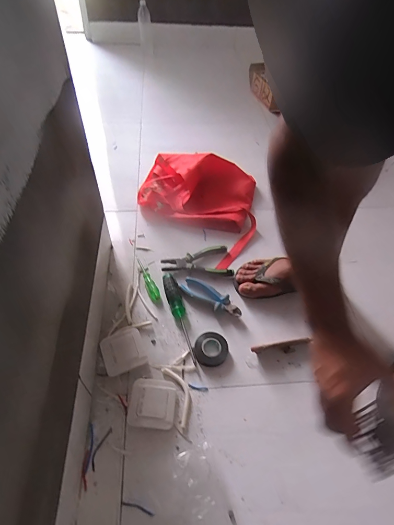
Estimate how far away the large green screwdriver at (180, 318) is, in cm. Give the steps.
Edges: (165, 273), (196, 366)
Actual size across the view ≈ 20.8 cm
Size in pixels = √((196 - 165)² + (366 - 273)²) = 98 px
Focal length ≈ 310 px
Depth = focal length · actual size / size in pixels = 310 · 20.8 / 98 = 65.8 cm
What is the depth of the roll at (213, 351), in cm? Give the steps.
Edges: (193, 349), (228, 349)
Actual size across the view ≈ 7.2 cm
Size in pixels = 228 - 193 = 35 px
Depth = focal length · actual size / size in pixels = 310 · 7.2 / 35 = 63.8 cm
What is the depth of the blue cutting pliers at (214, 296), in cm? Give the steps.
Edges: (179, 283), (240, 316)
Actual size across the view ≈ 15.6 cm
Size in pixels = √((240 - 179)² + (316 - 283)²) = 69 px
Depth = focal length · actual size / size in pixels = 310 · 15.6 / 69 = 70.1 cm
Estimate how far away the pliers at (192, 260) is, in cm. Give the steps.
Edges: (161, 271), (233, 271)
Actual size across the view ≈ 17.6 cm
Size in pixels = 233 - 161 = 72 px
Depth = focal length · actual size / size in pixels = 310 · 17.6 / 72 = 75.8 cm
